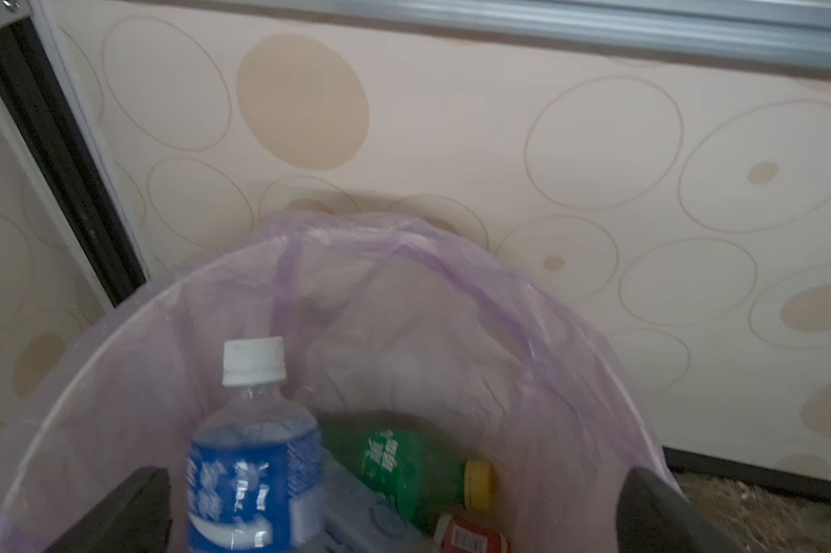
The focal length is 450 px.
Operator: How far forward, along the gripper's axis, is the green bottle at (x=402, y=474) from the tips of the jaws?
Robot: 16.6 cm
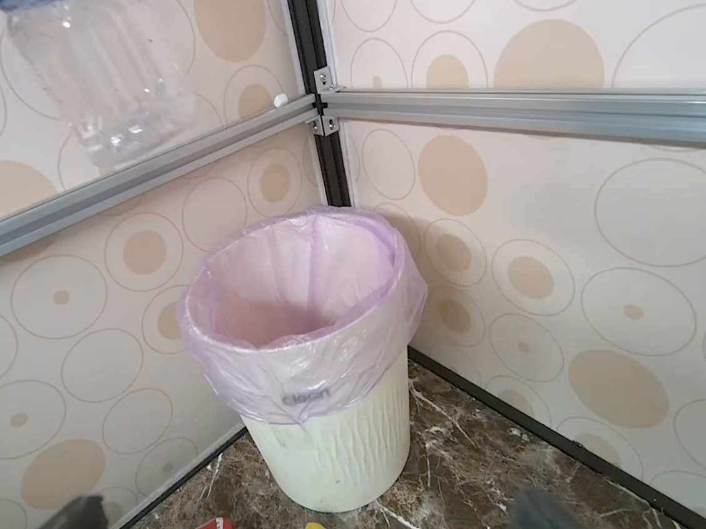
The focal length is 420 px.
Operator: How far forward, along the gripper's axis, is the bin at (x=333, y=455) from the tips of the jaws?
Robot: 28.3 cm
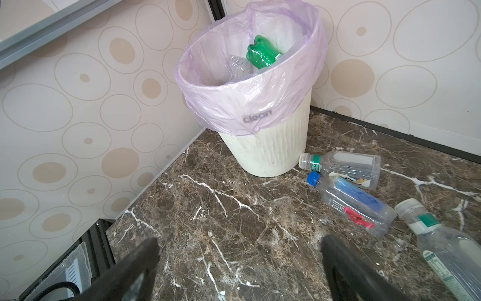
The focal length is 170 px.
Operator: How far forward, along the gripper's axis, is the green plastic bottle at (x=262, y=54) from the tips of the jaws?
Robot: 38.2 cm
